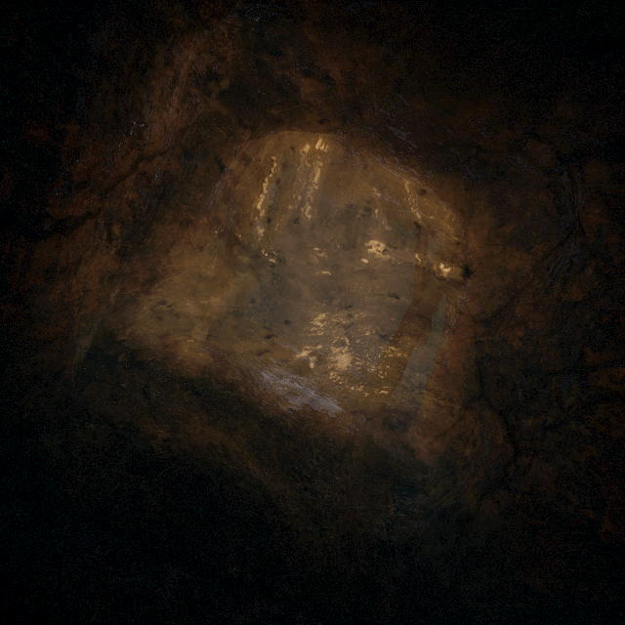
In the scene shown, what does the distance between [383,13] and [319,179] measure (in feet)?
19.7

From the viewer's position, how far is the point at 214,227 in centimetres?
614

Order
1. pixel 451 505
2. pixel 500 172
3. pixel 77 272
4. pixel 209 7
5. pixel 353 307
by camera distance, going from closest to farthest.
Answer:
pixel 209 7 → pixel 77 272 → pixel 451 505 → pixel 500 172 → pixel 353 307

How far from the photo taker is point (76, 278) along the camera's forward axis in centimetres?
326

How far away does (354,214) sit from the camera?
10.5 metres

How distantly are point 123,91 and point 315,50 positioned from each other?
6.77ft

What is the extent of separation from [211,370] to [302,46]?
4.58 meters

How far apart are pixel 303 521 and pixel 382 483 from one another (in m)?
1.70

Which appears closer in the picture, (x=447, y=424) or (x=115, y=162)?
(x=115, y=162)

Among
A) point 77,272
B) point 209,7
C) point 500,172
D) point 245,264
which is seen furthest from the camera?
point 245,264

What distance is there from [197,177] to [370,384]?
5.31 m

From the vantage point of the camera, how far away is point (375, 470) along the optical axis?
4598 mm

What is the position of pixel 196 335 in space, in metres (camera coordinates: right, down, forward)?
(-2.46, 0.49, 6.63)

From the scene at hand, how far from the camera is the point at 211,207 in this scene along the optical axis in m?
5.61

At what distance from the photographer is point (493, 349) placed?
4348 mm

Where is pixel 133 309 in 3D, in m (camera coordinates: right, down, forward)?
(-3.15, -0.06, 5.50)

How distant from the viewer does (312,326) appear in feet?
37.4

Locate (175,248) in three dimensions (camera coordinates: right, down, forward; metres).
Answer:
(-2.36, -1.10, 5.38)

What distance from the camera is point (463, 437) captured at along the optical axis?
4523 mm

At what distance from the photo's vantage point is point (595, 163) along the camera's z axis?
3.07 m

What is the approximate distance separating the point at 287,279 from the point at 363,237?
10.3 ft

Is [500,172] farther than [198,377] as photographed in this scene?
No

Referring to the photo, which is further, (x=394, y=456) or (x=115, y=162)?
(x=394, y=456)
